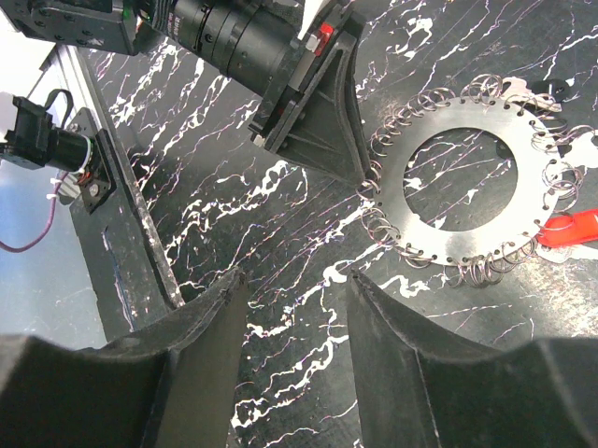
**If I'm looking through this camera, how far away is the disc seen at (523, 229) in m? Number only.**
0.269

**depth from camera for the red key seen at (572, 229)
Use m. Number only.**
0.252

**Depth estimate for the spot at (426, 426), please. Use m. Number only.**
0.061

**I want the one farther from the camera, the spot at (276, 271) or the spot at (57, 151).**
spot at (57, 151)

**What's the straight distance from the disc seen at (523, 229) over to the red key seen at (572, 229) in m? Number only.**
0.029

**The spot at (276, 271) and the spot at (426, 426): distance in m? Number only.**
0.319

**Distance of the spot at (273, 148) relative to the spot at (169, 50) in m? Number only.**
0.372

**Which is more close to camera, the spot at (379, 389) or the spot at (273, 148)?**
spot at (379, 389)

